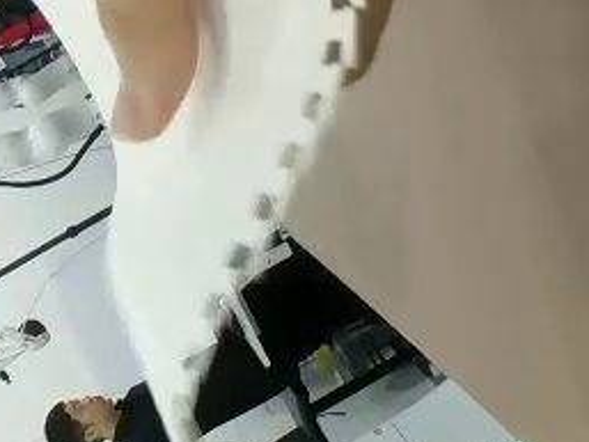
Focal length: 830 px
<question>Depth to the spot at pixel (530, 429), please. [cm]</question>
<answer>47.0 centimeters</answer>
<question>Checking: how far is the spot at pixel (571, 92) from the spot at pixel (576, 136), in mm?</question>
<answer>18 millimeters</answer>
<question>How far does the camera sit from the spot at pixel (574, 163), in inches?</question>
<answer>11.4 inches</answer>
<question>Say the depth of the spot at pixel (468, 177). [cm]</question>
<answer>38.2 centimeters</answer>
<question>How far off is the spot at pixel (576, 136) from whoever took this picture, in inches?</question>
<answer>11.0 inches</answer>
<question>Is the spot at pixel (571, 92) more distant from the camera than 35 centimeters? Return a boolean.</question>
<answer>false</answer>
